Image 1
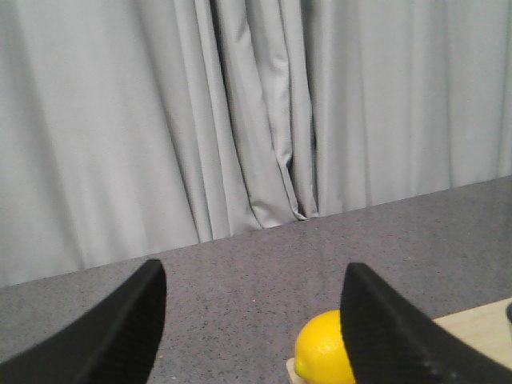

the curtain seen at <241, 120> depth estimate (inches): 26
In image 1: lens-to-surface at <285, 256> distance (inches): 25
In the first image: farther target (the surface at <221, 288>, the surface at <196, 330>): surface at <221, 288>
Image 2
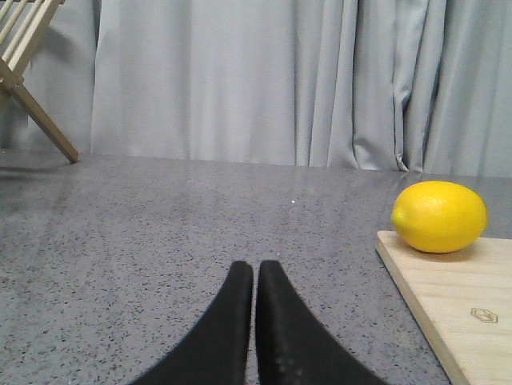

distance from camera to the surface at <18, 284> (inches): 12
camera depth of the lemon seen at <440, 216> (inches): 13
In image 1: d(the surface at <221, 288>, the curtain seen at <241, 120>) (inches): 11
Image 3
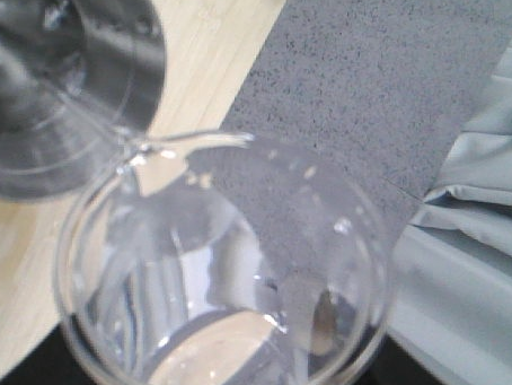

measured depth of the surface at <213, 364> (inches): 4
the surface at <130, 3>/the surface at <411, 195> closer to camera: surface at <130, 3>
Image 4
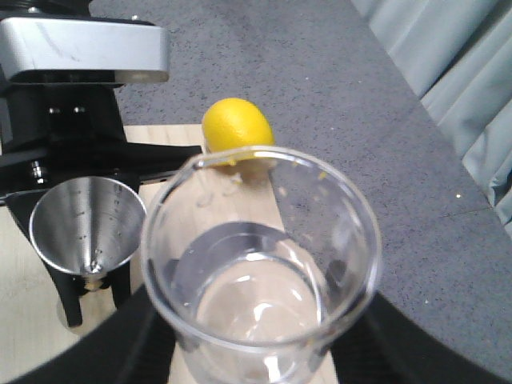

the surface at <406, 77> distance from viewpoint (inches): 26
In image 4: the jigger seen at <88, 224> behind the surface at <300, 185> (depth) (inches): 3
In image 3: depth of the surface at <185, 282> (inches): 4
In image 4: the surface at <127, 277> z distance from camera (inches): 7
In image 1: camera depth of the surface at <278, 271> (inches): 24
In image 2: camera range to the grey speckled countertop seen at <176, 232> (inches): 17
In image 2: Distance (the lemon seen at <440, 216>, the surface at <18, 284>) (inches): 14
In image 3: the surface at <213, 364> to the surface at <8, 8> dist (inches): 3
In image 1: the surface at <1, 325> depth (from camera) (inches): 22
